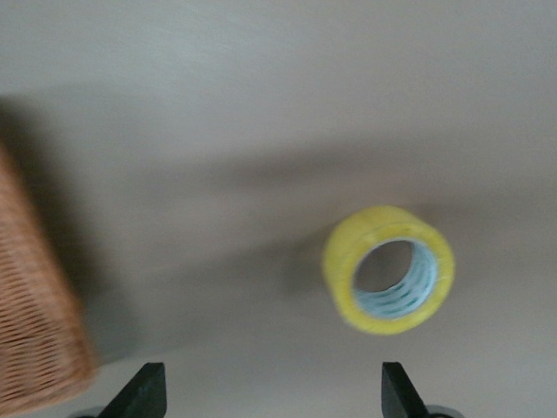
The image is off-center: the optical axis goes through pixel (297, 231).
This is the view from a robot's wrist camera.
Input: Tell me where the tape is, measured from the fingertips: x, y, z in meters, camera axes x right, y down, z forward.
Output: (0.099, 0.010, 0.172)
